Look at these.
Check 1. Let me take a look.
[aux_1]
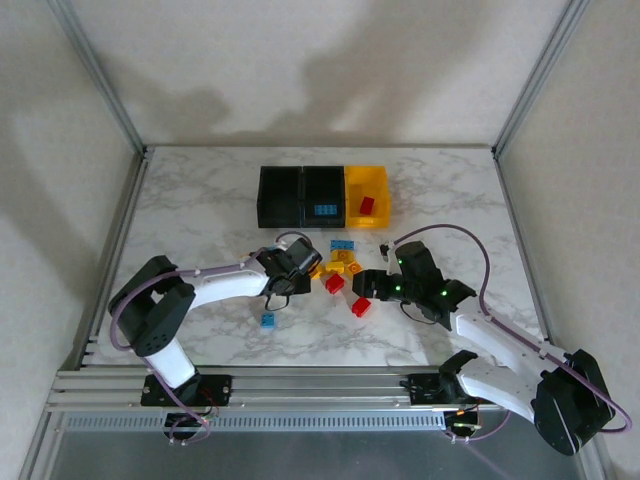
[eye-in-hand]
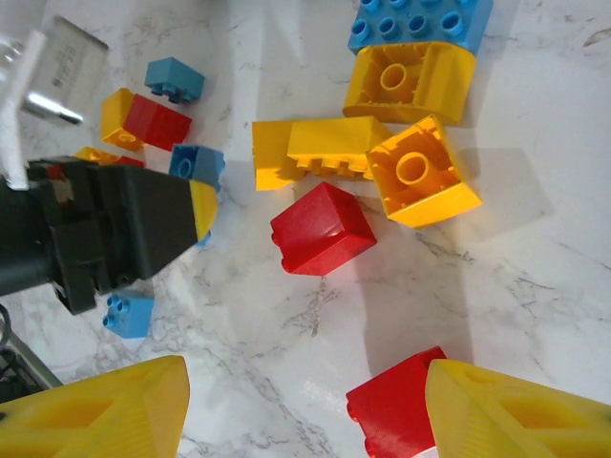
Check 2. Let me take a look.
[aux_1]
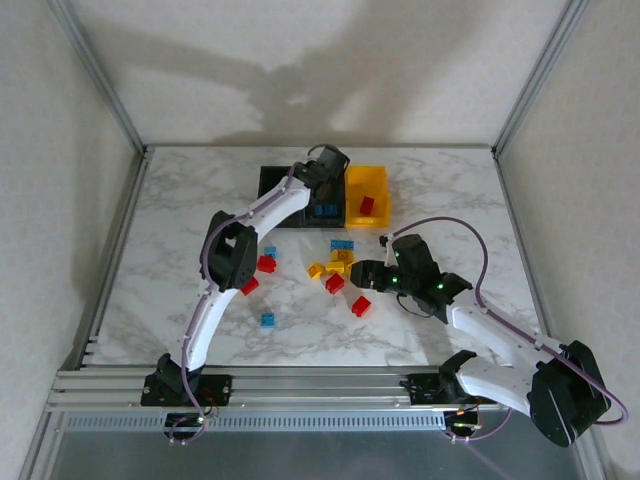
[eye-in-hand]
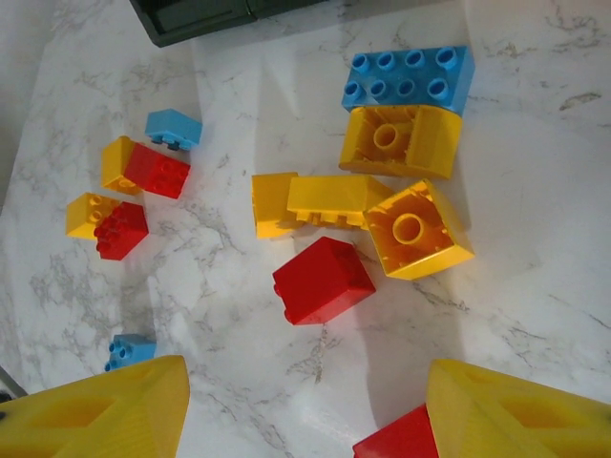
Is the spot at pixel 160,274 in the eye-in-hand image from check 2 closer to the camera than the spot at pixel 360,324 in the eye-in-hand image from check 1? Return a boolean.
False
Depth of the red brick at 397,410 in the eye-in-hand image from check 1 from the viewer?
14.7 centimeters.
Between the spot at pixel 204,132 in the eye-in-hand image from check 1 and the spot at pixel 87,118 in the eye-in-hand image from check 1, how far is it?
21.2 centimeters.
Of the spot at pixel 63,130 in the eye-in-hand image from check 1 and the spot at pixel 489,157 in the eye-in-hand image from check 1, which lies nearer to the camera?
The spot at pixel 489,157 in the eye-in-hand image from check 1.
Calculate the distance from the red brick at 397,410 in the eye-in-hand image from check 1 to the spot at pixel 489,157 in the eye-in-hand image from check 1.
11.7 centimeters.
